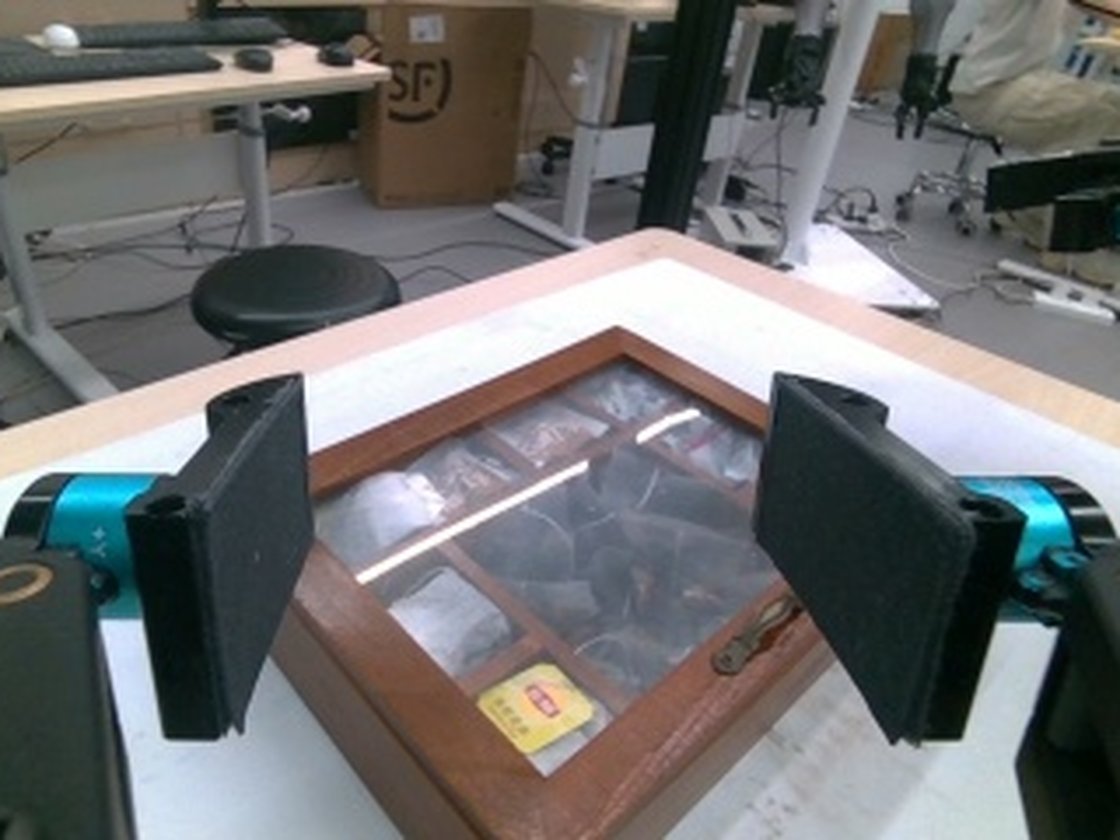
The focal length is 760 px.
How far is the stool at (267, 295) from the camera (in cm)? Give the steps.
Real size ≈ 29.5 cm
Edge pixels: (194, 316), (376, 265)
Apparent size = √((376 − 194)² + (316 − 265)²) = 189 px
Depth = focal length × real size ÷ apparent size = 760 × 29.5 ÷ 189 = 118.6 cm
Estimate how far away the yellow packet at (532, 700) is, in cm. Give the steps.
Real size ≈ 2.5 cm
Edge pixels: (518, 675), (555, 739)
Apparent size = √((555 − 518)² + (739 − 675)²) = 74 px
Depth = focal length × real size ÷ apparent size = 760 × 2.5 ÷ 74 = 25.7 cm
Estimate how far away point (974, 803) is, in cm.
28.6
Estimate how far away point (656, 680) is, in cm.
26.2
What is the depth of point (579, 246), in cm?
248.7
